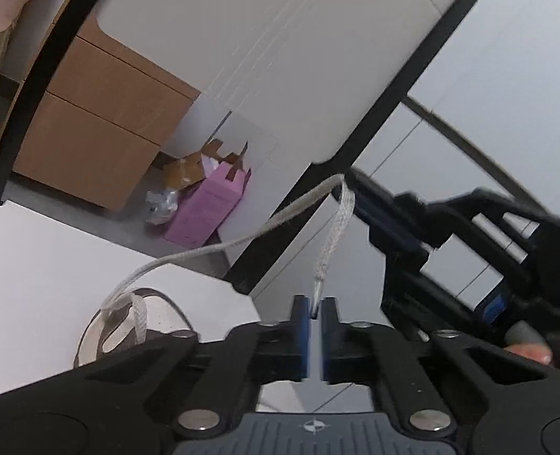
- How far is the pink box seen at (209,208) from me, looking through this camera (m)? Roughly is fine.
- 1.13 m or so.
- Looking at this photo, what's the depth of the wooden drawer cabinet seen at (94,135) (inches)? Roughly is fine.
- Roughly 33 in from the viewpoint.
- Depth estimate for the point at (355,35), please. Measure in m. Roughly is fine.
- 0.36 m, roughly.
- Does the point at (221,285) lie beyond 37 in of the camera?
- No
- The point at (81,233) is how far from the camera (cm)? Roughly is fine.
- Roughly 36 cm.
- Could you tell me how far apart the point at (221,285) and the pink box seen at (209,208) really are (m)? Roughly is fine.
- Around 0.69 m, point to point.
